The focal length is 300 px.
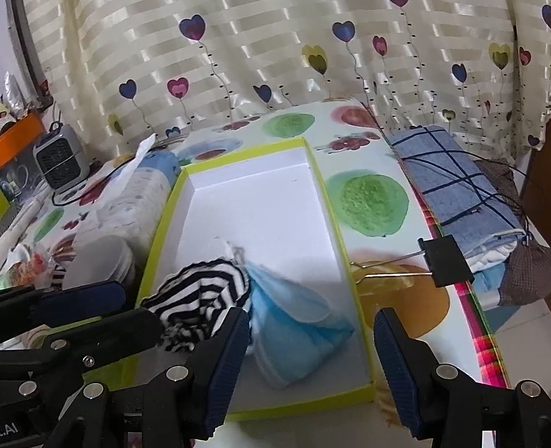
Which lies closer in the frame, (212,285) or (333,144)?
(212,285)

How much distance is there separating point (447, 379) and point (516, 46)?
2.779 ft

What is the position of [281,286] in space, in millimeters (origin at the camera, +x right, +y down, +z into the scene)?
(3, 36, 170)

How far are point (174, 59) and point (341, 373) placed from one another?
2.237 ft

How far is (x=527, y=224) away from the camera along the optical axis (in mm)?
461

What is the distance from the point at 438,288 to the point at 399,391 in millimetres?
131

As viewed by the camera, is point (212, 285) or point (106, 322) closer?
point (106, 322)

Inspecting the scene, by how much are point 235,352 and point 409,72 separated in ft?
2.333

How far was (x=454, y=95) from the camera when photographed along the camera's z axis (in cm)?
58.7

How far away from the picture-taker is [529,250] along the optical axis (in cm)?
44.9

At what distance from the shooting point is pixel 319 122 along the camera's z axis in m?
0.435

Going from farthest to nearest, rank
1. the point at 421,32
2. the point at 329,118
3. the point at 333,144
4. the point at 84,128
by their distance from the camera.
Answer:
1. the point at 84,128
2. the point at 421,32
3. the point at 329,118
4. the point at 333,144

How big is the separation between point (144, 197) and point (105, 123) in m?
0.554

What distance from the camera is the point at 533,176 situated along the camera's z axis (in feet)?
2.152

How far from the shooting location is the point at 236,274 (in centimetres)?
19.0

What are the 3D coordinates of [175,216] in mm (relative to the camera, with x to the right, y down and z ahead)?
(-105, -9, 299)

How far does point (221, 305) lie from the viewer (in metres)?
0.176

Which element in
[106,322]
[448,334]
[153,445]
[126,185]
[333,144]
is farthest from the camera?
[333,144]

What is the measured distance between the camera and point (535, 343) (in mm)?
598

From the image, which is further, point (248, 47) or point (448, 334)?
point (248, 47)

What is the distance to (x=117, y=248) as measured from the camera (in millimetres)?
211

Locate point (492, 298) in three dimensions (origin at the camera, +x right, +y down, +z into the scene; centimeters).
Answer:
(43.7, 14.8, 47.4)

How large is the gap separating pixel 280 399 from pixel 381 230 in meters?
0.158
